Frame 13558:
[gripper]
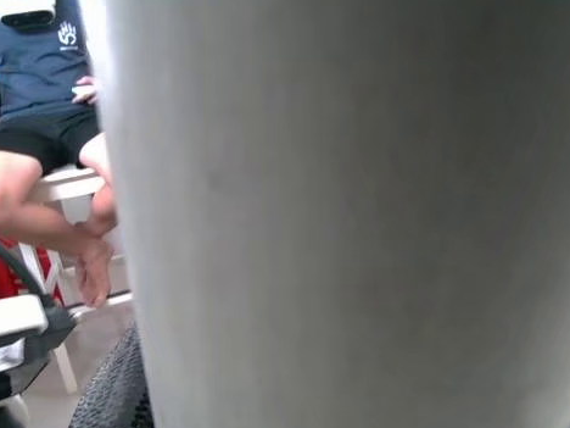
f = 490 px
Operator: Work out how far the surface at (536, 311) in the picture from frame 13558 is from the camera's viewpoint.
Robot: Around 5.0 centimeters.
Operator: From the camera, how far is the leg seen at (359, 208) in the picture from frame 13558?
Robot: Around 4.5 centimeters.
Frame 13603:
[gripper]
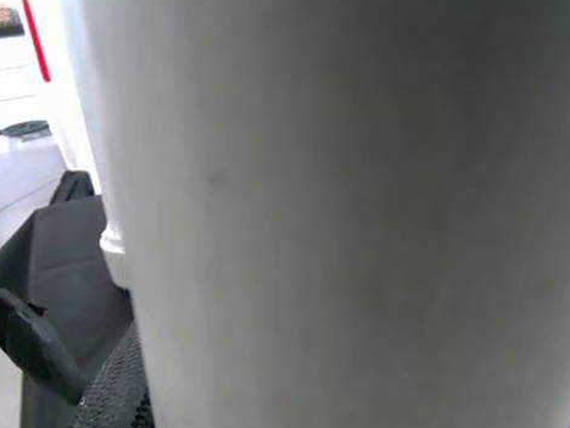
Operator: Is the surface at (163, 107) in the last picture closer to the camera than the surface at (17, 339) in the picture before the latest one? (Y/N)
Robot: Y.
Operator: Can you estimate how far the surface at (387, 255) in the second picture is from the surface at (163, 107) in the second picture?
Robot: Around 2.5 centimeters.
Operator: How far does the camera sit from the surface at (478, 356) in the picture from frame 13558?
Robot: Around 5.1 centimeters.
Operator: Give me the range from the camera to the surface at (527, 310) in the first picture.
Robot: Around 5.0 centimeters.
